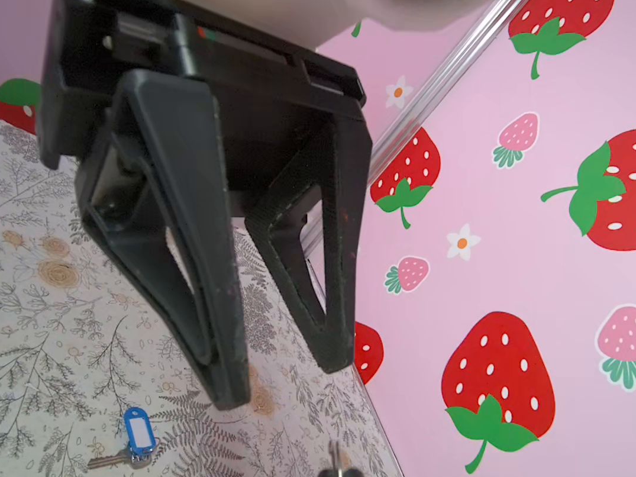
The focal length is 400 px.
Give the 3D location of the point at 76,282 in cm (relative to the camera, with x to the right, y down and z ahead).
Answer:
(-26.4, 4.7, 45.4)

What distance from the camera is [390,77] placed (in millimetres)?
794

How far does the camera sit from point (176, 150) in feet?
0.318

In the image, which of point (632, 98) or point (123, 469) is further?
point (632, 98)

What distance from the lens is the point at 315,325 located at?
0.139 meters

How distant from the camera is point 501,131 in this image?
70.5cm

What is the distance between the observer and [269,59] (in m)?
0.126

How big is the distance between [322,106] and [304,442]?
468 mm

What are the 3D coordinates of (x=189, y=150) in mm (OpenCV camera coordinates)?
(-30, -19, 99)

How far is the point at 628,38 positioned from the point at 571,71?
0.080 meters

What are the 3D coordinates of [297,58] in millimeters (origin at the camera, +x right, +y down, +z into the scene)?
(-6, -55, 136)

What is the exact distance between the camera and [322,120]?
0.449ft

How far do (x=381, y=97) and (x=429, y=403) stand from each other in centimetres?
55.2

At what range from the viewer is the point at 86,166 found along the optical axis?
0.419ft

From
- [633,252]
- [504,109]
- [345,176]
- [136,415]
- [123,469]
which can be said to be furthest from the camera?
[504,109]

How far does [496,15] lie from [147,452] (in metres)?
0.860

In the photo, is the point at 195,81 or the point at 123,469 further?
the point at 123,469

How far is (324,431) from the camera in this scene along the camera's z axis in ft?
1.787

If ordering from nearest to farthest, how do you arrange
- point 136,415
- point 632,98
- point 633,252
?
point 136,415, point 633,252, point 632,98

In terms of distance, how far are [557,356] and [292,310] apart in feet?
1.731

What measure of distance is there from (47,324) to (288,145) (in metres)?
0.370

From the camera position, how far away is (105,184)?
12.1cm

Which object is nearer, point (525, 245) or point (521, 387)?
point (521, 387)
